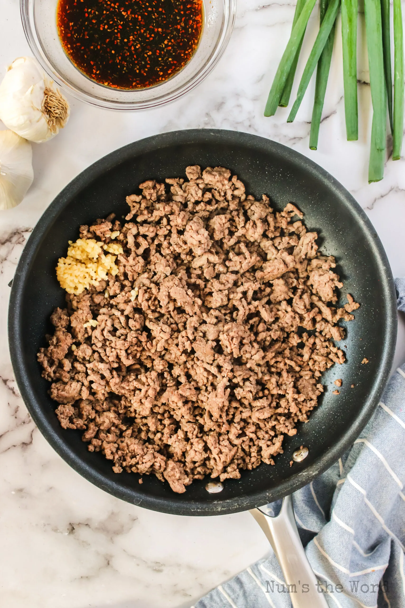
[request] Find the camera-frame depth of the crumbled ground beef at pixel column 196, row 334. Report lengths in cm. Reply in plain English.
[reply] From where the picture was taken, the crumbled ground beef at pixel column 196, row 334 is about 51.0 cm away.
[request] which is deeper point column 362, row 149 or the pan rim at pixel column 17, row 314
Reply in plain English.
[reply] Given point column 362, row 149 and the pan rim at pixel column 17, row 314, the farther one from the lens is point column 362, row 149.
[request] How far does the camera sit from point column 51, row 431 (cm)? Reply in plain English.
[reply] Judging by eye, point column 51, row 431 is 47.4 cm from the camera.
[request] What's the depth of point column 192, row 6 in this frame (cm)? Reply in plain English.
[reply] The range from the camera to point column 192, row 6 is 51.8 cm.
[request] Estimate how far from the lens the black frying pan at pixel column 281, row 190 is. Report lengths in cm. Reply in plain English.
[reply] The estimated depth of the black frying pan at pixel column 281, row 190 from the camera is 52.9 cm.
